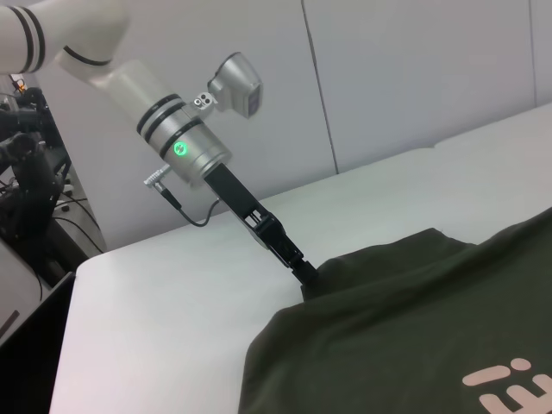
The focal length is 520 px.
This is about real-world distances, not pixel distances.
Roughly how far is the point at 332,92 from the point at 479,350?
0.54 metres

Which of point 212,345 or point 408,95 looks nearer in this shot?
point 212,345

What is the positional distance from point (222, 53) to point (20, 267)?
1351mm

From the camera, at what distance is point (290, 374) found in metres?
0.44

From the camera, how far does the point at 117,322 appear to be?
0.61 meters

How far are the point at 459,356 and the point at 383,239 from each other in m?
0.23

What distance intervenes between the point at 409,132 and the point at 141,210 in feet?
1.56

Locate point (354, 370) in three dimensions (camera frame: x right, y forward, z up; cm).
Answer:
(6.0, 43.1, -13.2)

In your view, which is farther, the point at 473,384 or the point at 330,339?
the point at 330,339

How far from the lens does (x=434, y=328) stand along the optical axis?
17.89 inches

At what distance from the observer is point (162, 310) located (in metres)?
0.61

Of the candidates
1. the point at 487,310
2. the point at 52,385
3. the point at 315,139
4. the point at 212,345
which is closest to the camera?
the point at 487,310

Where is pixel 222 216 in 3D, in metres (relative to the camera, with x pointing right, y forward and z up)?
(-0.093, 0.839, -0.011)

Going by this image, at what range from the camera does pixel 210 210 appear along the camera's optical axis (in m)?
0.86

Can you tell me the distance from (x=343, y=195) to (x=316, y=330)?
34.0cm

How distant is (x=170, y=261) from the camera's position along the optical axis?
0.72 m

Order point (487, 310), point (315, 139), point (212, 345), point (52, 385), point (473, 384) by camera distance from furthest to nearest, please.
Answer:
point (315, 139), point (52, 385), point (212, 345), point (487, 310), point (473, 384)

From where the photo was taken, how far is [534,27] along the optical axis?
911mm

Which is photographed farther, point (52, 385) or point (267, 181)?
point (267, 181)

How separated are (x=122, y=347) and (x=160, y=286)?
11.7cm

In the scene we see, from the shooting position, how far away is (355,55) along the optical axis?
2.779 ft

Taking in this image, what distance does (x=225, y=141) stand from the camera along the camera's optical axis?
2.766ft

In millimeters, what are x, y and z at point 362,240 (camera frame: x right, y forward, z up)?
(100, 642, -38)
